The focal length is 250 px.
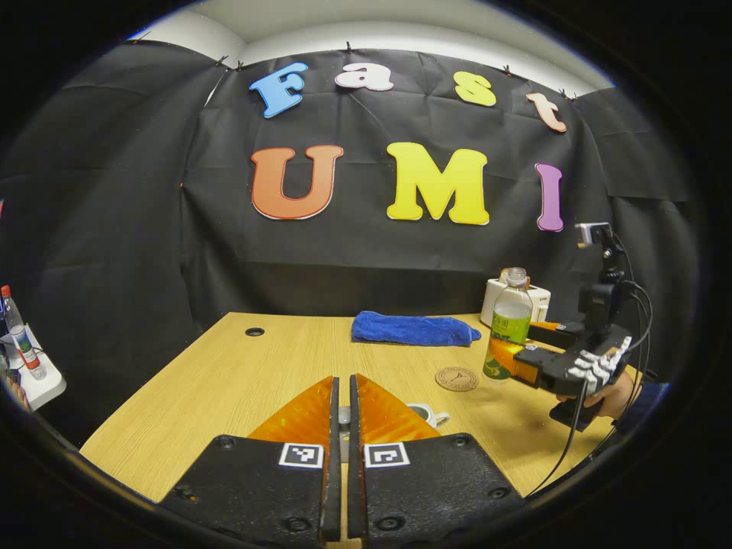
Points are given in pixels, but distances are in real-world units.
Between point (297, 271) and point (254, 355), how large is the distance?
0.33 m

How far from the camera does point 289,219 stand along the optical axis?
70.2 cm

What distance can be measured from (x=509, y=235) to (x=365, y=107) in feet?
2.28

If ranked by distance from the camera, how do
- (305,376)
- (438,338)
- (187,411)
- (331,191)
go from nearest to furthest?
(187,411) → (305,376) → (438,338) → (331,191)

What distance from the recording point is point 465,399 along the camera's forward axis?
1.140 ft

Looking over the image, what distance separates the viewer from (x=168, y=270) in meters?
0.61

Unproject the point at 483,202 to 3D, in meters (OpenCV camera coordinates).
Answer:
(0.383, -0.263, 0.695)

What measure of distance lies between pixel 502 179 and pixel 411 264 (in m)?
0.48

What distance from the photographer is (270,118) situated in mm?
682

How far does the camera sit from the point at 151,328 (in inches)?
20.76

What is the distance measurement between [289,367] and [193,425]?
0.24 meters

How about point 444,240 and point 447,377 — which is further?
point 444,240

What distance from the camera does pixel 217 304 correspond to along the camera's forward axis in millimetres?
735

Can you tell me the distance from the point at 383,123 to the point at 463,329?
767 mm

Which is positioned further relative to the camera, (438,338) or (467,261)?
(467,261)

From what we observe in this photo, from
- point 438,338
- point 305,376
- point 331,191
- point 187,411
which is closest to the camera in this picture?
point 187,411

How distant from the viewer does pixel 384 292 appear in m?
0.73

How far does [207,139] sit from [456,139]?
0.89 meters

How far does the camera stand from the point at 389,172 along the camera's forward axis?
2.289ft

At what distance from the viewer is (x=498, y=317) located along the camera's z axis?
276 millimetres

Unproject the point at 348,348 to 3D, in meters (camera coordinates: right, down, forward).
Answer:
(-0.039, 0.196, 0.541)

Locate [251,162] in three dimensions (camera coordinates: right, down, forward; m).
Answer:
(-0.381, -0.441, 0.688)
